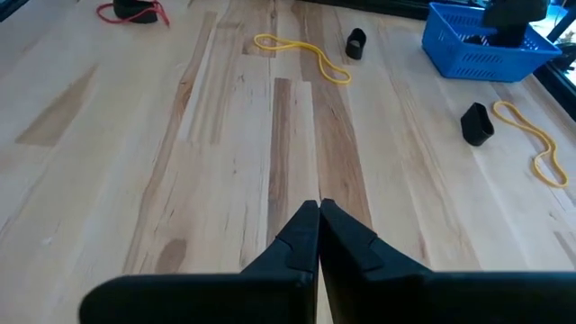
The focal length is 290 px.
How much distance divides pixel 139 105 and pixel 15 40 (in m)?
0.171

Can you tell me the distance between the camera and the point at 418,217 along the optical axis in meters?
0.257

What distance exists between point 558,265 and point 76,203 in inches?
15.52

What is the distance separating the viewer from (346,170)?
10.92 inches

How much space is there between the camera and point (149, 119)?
279 mm

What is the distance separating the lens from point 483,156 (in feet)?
1.050

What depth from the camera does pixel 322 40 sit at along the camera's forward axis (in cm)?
41.8

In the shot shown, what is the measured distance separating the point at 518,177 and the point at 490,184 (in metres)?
0.041

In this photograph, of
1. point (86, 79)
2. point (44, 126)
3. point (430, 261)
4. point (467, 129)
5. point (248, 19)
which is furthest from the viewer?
point (248, 19)

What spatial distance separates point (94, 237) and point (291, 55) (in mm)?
296

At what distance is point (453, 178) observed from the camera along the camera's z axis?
0.292 metres

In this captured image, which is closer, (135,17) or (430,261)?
(430,261)

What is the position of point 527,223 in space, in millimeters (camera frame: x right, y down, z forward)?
(219, 58, 272)

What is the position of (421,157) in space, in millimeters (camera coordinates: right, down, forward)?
(133, -4, 303)

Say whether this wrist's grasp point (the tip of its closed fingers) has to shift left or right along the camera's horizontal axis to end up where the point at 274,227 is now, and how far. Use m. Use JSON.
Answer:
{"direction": "left", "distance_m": 0.026}

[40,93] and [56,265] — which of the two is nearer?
[56,265]

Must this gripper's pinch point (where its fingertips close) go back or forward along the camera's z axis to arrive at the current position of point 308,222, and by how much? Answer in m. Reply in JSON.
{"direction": "back", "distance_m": 0.028}

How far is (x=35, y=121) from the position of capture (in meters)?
0.256

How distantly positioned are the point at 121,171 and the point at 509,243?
338 millimetres

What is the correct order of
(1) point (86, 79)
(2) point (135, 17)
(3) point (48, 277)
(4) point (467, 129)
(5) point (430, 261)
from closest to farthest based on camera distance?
1. (3) point (48, 277)
2. (5) point (430, 261)
3. (1) point (86, 79)
4. (4) point (467, 129)
5. (2) point (135, 17)

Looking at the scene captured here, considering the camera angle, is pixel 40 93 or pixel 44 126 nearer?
pixel 44 126

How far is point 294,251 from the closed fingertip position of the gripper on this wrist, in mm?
45

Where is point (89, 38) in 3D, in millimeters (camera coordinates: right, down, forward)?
(-239, -145, 340)

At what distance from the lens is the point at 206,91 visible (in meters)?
0.315

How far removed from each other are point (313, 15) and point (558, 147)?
1.233ft

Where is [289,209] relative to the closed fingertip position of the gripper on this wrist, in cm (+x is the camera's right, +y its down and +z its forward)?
(-1.4, 2.1, 13.3)

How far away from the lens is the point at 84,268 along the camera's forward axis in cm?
19.1
